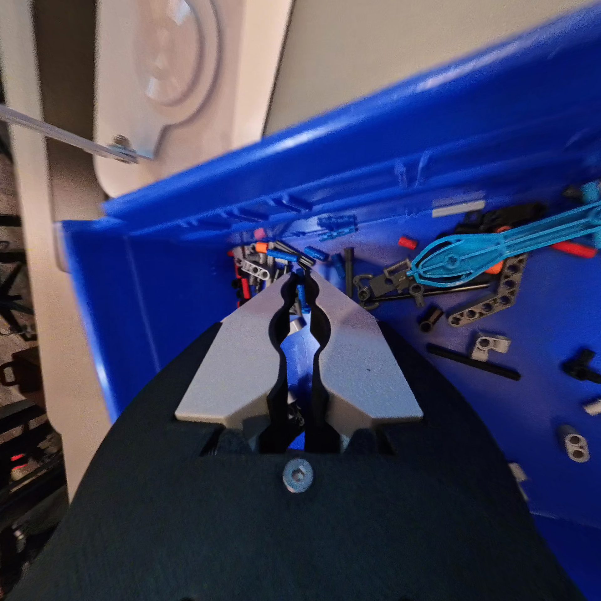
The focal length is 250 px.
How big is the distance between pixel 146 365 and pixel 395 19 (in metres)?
0.225

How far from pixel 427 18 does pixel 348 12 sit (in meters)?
0.042

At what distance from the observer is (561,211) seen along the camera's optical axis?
0.387ft

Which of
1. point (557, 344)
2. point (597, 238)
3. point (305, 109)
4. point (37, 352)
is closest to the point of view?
point (597, 238)

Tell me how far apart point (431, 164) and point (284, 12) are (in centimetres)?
15.1

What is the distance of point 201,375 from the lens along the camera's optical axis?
74 mm

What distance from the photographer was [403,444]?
0.058 metres

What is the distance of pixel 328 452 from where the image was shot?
0.160 m

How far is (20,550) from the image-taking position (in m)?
1.581

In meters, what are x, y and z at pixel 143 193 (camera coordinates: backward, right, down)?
(-0.087, -0.054, -0.037)

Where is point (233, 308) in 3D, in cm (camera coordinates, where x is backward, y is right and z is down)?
(-19.8, -5.3, 0.6)

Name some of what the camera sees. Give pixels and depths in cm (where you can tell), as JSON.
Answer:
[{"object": "small blue pin", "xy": [302, 294]}, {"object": "dark bent beam", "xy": [487, 302], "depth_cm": 13.2}]

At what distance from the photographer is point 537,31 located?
4.2 cm

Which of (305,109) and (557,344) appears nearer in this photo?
(557,344)

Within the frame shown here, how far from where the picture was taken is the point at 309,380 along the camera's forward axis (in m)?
0.193

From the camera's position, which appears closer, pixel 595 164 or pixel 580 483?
pixel 595 164

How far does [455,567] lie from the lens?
3.9 centimetres

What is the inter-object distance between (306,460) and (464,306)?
0.131 metres
